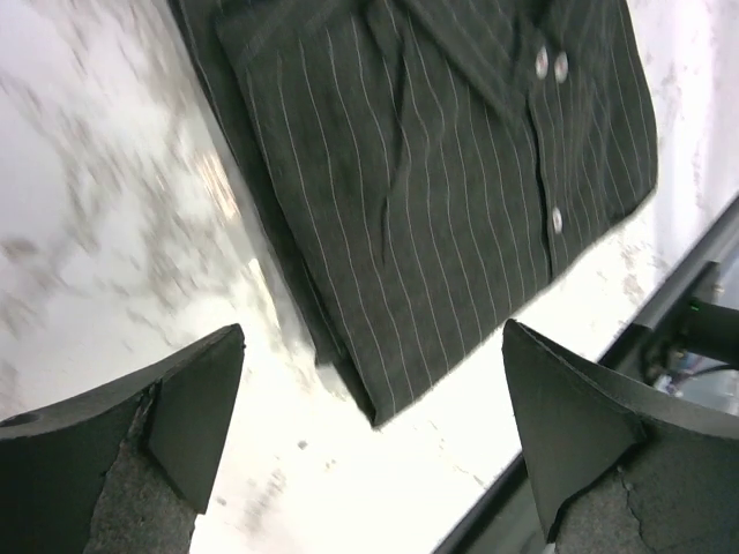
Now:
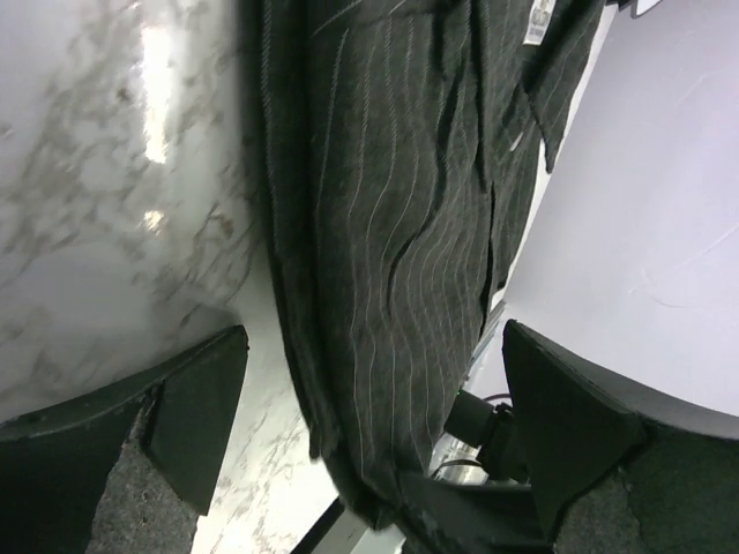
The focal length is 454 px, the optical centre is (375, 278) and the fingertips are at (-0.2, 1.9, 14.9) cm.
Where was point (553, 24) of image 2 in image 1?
out of view
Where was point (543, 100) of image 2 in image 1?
[559, 18]
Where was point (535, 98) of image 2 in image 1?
[547, 20]
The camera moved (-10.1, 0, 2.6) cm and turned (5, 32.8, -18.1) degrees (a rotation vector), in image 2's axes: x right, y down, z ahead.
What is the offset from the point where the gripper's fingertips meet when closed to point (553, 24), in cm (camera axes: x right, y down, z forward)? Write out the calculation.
Same point in image 1: out of view, so can't triangulate
Estimated depth ≈ 22.4 cm
Right of the camera ≈ 8.9 cm
Down from the camera ≈ -12.7 cm
From the fingertips = (right, down, depth) - fingertips = (8.9, -12.7, 22.4) - (-0.2, 1.9, 14.9) = (9.1, -14.6, 7.5) cm
Is that point where the fingertips would close? no
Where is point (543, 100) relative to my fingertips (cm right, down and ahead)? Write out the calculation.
Same point in image 1: (559, 18)
Lens distortion: small
Corrected for the turn = (559, 18) rotated by (-5, -32.8, 18.1) degrees = (348, 111)
Disparity in x = 348 - 543 = -195 px
Pixels from centre = 348 - 375 = -27 px
Depth = (focal length · move right - pixels from centre · move ahead) / disparity = (454 · (-10.1) - (-27) · 2.6) / (-195) = (-4585.4 - (-70.2)) / (-195) = -4515.2 / (-195) = 23.2 cm
Right of the camera = (x - centre x) · depth / focal length = (543 - 375) · 23.2 / 454 = 8.6 cm
Down from the camera = (y - centre y) · depth / focal length = (100 - 278) · 23.2 / 454 = -9.1 cm
From the fingertips = (right, down, depth) - fingertips = (8.6, -9.1, 23.2) - (-0.2, 1.9, 14.9) = (8.8, -11.0, 8.3) cm
Is that point where the fingertips would close? no
